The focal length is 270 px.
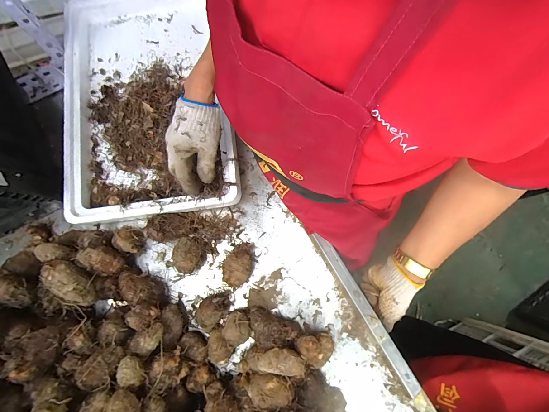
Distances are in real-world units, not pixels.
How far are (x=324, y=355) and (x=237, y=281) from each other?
17.2cm

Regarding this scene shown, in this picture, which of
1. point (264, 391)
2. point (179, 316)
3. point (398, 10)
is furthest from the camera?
point (179, 316)

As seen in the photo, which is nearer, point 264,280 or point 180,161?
point 180,161

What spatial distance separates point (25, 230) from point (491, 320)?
5.159ft

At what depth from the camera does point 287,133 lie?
0.274m

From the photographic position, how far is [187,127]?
375 mm

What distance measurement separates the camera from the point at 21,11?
432 millimetres

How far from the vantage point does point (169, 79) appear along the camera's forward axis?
20.18 inches

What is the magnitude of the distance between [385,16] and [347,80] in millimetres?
46

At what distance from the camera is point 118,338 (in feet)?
1.271

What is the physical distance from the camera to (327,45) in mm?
193

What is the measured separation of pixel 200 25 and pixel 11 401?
63.2cm

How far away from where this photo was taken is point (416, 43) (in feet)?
0.508

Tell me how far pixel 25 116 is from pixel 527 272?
1.803 metres

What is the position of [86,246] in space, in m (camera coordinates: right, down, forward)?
(-0.303, 0.064, 0.442)

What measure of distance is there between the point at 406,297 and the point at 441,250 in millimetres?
91

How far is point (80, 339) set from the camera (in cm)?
37.1

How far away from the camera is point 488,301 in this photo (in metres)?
1.173

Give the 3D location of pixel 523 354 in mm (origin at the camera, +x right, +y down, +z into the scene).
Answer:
(748, 444, 808)

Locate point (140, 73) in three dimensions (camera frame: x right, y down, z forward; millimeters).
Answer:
(-256, -255, 518)

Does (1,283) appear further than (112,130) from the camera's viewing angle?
No

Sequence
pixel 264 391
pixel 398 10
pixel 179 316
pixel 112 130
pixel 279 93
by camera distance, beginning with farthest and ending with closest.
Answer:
pixel 112 130 > pixel 179 316 > pixel 264 391 > pixel 279 93 > pixel 398 10
